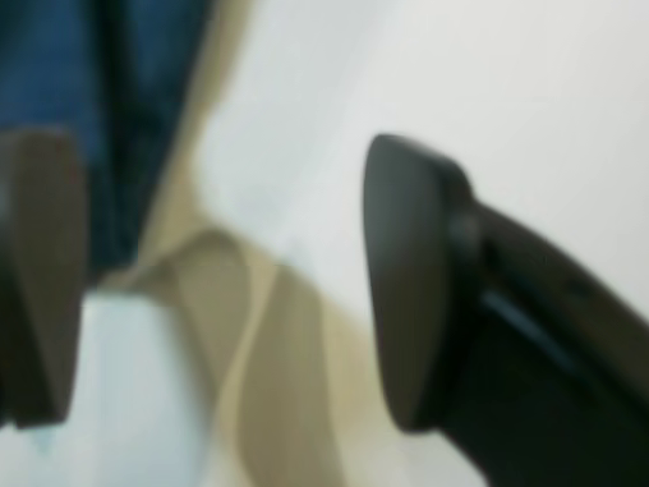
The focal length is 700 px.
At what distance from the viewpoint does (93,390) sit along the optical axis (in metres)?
0.134

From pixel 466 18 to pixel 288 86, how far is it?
38mm

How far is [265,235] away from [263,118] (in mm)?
23

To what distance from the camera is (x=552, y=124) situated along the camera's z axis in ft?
0.486

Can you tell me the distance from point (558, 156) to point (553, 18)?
0.027 meters

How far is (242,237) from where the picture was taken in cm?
13.8

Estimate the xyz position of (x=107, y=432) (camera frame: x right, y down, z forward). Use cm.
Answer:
(-4.3, 3.8, 13.5)

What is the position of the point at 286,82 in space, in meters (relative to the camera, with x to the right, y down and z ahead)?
(-0.008, -0.032, 0.138)

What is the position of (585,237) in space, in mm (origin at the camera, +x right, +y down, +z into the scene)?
(52, -1, 150)

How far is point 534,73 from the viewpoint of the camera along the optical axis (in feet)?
0.481

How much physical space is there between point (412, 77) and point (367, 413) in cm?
6.8

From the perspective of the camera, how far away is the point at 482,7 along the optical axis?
14.4cm

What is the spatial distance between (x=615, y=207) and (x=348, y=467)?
7.5cm

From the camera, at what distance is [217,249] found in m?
0.138

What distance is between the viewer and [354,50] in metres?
0.140

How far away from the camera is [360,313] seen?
14.3 centimetres

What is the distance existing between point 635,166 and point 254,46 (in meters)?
0.080

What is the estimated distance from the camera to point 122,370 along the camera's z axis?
0.444 ft
